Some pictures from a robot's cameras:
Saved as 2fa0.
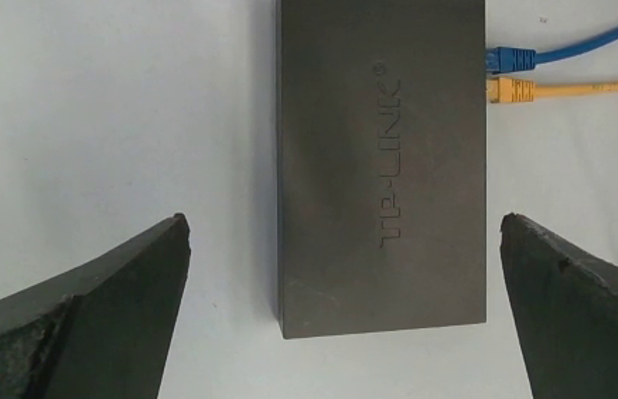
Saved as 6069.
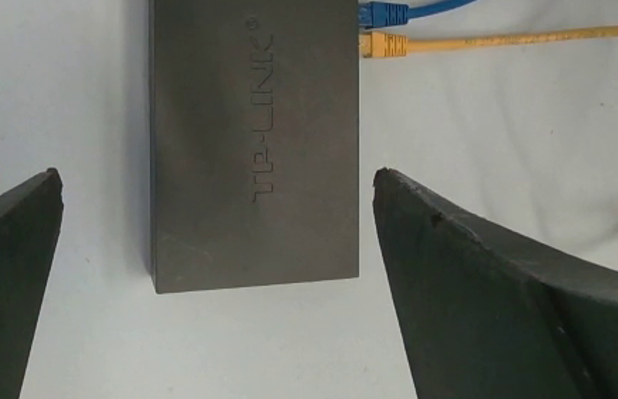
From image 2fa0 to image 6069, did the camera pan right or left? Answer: right
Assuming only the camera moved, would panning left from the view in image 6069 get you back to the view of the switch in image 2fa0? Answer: yes
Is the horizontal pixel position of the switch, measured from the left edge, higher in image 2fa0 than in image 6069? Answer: yes
